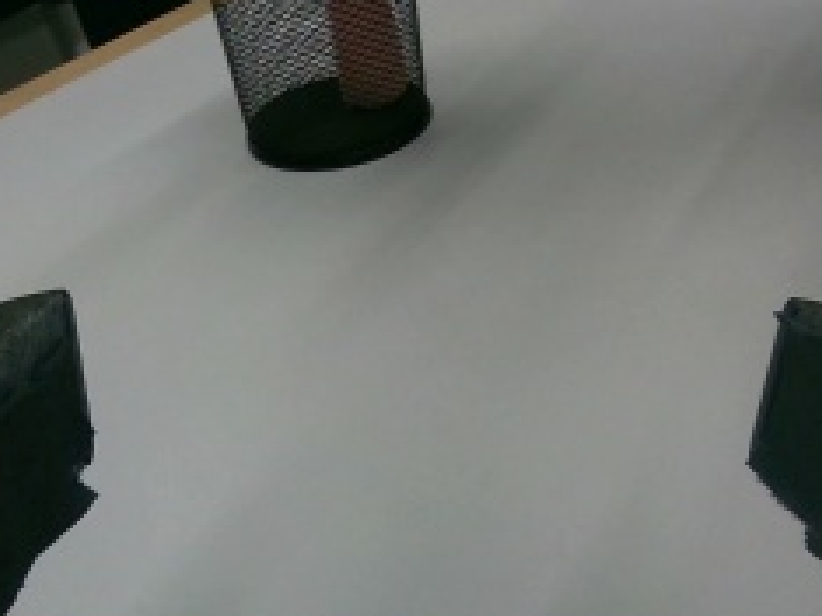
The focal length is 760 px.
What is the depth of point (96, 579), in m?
0.180
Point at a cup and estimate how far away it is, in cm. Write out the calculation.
Pixel: (327, 47)
Endpoints: (228, 59), (419, 37)
Span in pixels = sqrt((419 - 228)**2 + (59 - 37)**2) = 192 px
Real span ~ 7.8 cm
Depth = focal length * real span / span in pixels = 760 * 7.8 / 192 = 30.9 cm
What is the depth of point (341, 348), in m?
0.229
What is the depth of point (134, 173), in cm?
34.7
